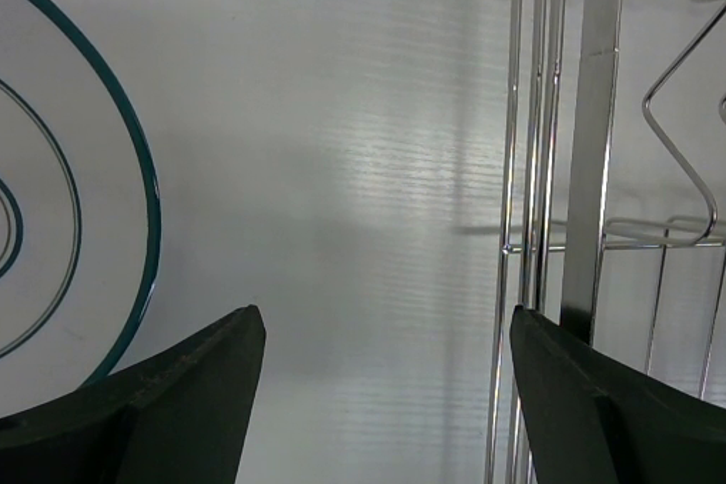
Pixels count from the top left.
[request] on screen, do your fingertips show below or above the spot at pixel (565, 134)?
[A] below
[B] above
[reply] [A] below
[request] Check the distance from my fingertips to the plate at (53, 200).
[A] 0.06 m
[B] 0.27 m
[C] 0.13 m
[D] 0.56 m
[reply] [C] 0.13 m
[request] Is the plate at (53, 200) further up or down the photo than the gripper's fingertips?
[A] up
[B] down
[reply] [A] up
